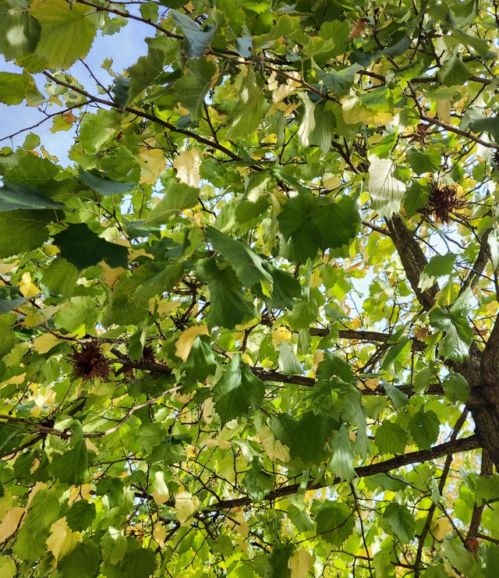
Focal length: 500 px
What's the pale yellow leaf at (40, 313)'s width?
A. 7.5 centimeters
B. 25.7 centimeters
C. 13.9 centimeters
A. 7.5 centimeters
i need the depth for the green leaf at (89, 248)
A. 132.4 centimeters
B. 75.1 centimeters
B. 75.1 centimeters
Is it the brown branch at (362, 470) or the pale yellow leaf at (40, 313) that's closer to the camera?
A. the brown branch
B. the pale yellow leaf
B. the pale yellow leaf
